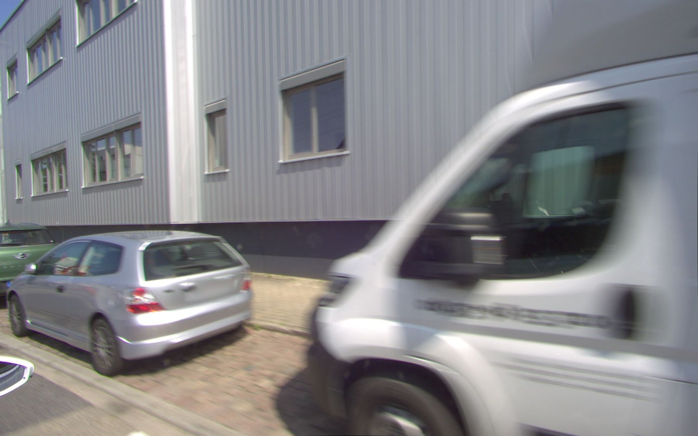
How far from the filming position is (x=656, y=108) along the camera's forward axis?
1381mm

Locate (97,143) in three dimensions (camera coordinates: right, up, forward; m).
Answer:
(-8.79, 2.72, 12.47)

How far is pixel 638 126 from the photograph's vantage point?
1.36 meters

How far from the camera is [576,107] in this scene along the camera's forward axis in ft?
4.91

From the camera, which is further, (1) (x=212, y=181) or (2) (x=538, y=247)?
(1) (x=212, y=181)

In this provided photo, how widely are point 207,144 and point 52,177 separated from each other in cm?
1072

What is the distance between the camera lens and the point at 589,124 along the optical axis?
1.46 meters

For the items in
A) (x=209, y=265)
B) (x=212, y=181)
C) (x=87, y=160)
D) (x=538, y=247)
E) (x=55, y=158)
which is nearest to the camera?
(x=538, y=247)

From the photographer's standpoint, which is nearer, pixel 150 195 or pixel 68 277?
pixel 68 277

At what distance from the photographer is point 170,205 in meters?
9.46

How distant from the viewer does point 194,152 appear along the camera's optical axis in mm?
10065

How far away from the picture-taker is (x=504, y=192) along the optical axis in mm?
1640

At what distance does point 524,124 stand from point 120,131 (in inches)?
510

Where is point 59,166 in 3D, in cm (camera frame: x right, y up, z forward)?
(-1211, 232, 1492)

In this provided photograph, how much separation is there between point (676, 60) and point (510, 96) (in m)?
0.61

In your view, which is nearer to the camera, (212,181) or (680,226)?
(680,226)

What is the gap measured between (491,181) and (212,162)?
952cm

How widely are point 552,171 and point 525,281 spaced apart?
1.96m

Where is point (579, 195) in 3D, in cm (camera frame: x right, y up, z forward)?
(93, 11, 143)

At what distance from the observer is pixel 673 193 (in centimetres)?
131

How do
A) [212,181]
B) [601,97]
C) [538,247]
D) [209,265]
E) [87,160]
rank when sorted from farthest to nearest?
[87,160]
[212,181]
[209,265]
[538,247]
[601,97]

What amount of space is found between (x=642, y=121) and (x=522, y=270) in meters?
2.13

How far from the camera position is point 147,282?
3552 millimetres
